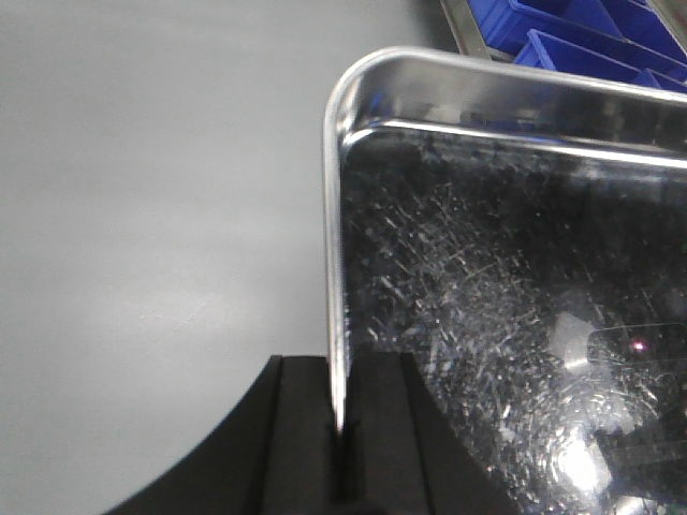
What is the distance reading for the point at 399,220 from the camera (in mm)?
242

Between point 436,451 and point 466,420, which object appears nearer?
point 436,451

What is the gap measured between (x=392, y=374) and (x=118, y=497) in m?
1.016

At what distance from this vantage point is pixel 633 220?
0.299 m

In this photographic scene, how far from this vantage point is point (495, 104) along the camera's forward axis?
0.754 ft

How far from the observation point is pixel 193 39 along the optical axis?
177.3cm

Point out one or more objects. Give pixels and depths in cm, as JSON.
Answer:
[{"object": "shiny scratched silver tray", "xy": [494, 279], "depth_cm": 25.5}]

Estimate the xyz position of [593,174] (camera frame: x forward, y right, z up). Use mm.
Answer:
(291, 141, 33)

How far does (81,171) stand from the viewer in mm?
1385

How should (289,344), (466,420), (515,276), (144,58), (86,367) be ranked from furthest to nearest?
(144,58) → (289,344) → (86,367) → (515,276) → (466,420)

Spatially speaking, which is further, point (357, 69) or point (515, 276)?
point (515, 276)

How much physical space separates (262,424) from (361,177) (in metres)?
0.165

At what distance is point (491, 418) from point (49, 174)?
4.591ft

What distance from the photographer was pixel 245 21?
1894 mm

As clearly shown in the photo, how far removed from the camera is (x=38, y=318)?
116.4cm

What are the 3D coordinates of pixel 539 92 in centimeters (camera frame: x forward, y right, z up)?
(22.3, 8.6, 5.9)

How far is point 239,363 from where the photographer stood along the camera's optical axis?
4.020 feet

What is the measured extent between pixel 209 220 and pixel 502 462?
1278 mm
